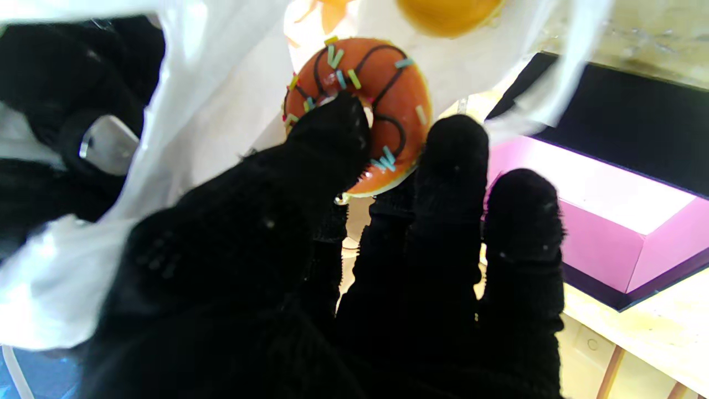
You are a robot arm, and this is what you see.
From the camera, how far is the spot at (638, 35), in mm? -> 163 mm
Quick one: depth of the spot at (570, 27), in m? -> 0.180 m
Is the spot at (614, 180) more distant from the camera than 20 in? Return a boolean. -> false
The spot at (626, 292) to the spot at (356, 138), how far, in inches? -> 9.8 in
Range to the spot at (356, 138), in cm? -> 8.6 cm
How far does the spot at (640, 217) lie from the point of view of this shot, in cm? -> 23.5 cm
